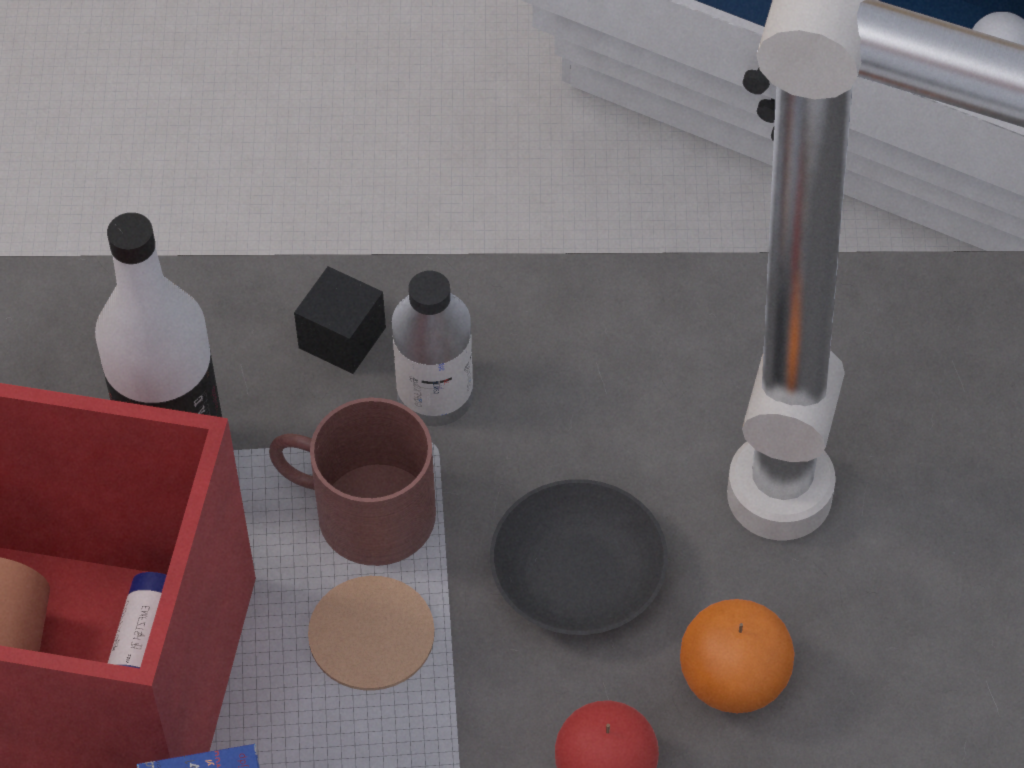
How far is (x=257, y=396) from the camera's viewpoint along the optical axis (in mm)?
2093

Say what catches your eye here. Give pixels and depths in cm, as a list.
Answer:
- coaster [371, 633]: 197.6 cm
- bowl [578, 557]: 201.0 cm

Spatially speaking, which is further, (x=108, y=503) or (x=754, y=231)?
(x=754, y=231)

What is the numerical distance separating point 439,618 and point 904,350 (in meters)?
0.423

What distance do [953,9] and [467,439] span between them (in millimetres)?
1017

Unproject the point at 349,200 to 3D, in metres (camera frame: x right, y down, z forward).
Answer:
(-0.185, -0.209, 3.126)

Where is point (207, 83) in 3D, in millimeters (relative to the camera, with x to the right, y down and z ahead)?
(-357, -352, 3219)

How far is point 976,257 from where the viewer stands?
7.081ft

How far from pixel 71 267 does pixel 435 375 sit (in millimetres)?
333

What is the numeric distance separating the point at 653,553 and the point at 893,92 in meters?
0.853

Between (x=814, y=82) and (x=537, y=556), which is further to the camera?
(x=537, y=556)

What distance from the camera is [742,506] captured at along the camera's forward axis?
2004 millimetres

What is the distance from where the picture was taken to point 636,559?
200.3 cm

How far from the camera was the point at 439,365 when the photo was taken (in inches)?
79.02

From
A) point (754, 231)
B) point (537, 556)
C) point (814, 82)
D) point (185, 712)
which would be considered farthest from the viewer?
point (754, 231)

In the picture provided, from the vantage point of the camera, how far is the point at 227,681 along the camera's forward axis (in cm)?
195.8

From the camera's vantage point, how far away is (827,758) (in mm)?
1927

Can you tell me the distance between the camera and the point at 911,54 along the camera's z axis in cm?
157.0
